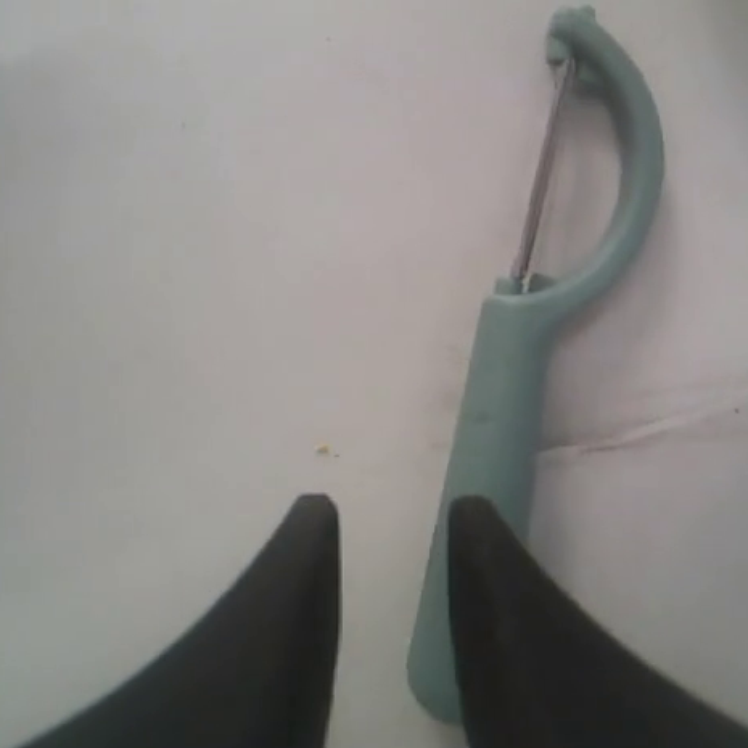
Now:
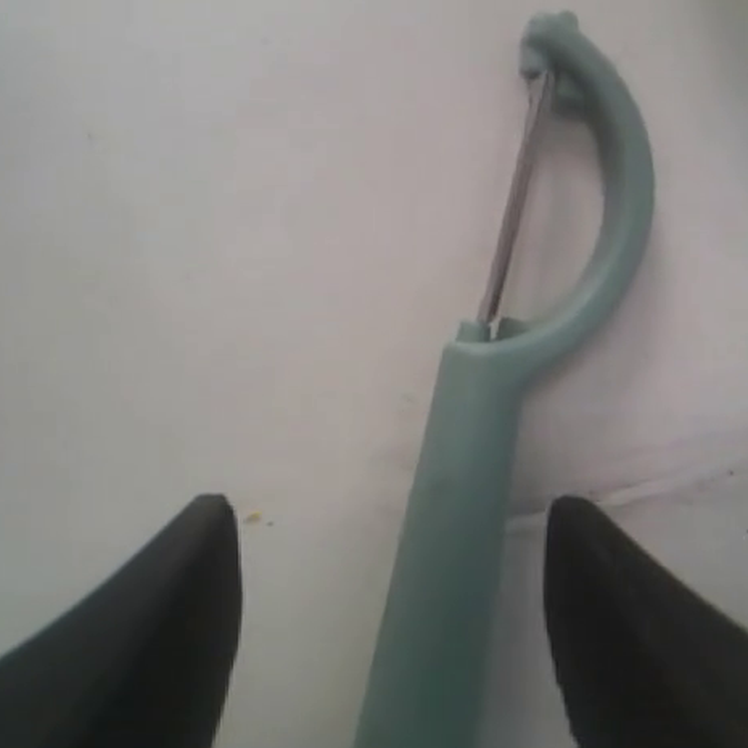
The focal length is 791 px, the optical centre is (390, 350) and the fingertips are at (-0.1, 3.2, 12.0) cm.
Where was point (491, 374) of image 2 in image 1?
[523, 322]
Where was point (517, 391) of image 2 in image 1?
[546, 338]
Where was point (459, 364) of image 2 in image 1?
[495, 314]
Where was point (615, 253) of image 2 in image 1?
[630, 217]
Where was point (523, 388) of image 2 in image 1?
[551, 335]
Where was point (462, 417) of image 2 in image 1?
[500, 358]
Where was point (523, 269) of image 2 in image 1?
[550, 232]
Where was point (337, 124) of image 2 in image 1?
[387, 110]
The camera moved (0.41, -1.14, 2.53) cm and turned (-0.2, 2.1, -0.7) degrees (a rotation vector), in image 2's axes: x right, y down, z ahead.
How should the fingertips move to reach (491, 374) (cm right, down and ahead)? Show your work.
In image 1: (523, 322)
Lens distortion: small
With the camera's turn undone = (523, 322) rotated by (0.2, -2.1, 0.7) degrees = (494, 321)
Disparity in y = 321 - 374 = -53 px
Pixels from centre = 321 - 350 = -29 px
Depth = (focal length · move down - pixels from centre · move ahead) / disparity = (791 · (-1.14) - (-29) · 2.53) / (-53) = (-901.74 - (-73.37)) / (-53) = -828.37 / (-53) = 15.6 cm
Right of the camera = (x - centre x) · depth / focal length = (491 - 390) · 15.6 / 791 = 2.0 cm
Down from the camera = (y - centre y) · depth / focal length = (374 - 350) · 15.6 / 791 = 0.5 cm
Offset = (right, down, depth) - fingertips = (2.0, 0.5, 15.6) - (-0.1, 3.2, 12.0) = (2.1, -2.7, 3.6) cm
Between the fingers? no
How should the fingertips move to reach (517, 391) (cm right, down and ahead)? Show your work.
In image 1: (546, 338)
Lens distortion: small
With the camera's turn undone = (546, 338) rotated by (0.2, -2.1, 0.7) degrees = (516, 337)
Disparity in y = 337 - 391 = -54 px
Pixels from centre = 337 - 350 = -13 px
Depth = (focal length · move down - pixels from centre · move ahead) / disparity = (791 · (-1.14) - (-13) · 2.53) / (-54) = (-901.74 - (-32.89)) / (-54) = -868.85 / (-54) = 16.1 cm
Right of the camera = (x - centre x) · depth / focal length = (517 - 390) · 16.1 / 791 = 2.6 cm
Down from the camera = (y - centre y) · depth / focal length = (391 - 350) · 16.1 / 791 = 0.8 cm
Offset = (right, down, depth) - fingertips = (2.6, 0.8, 16.1) - (-0.1, 3.2, 12.0) = (2.7, -2.4, 4.1) cm
Between the fingers? no
